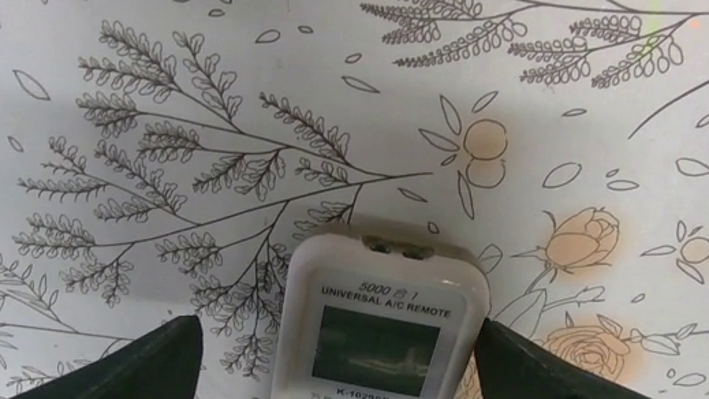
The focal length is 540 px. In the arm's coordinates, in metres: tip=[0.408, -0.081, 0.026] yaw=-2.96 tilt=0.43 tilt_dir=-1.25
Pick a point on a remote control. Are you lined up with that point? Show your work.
Remote control: at (383, 316)
Spot straight below the gripper: (338, 330)
Offset right in the picture ≈ 0.012 m
Offset up in the picture ≈ 0.013 m
Picture right, in the arm's axes = (cos(yaw), sin(yaw)) = (cos(-2.96), sin(-2.96)) = (-0.984, -0.181)
Picture up, in the arm's axes = (-sin(yaw), cos(yaw)) = (0.181, -0.984)
Move = offset right × picture right + offset up × picture up = 0.012 × (-0.984, -0.181) + 0.013 × (0.181, -0.984) = (-0.009, -0.015) m
New position = tip + move = (0.408, -0.081) + (-0.009, -0.015) = (0.399, -0.096) m
Distance to move = √((-0.009)² + (-0.015)²) = 0.017 m
Lined up (within 0.02 m)? 0.017 < 0.02, so yes
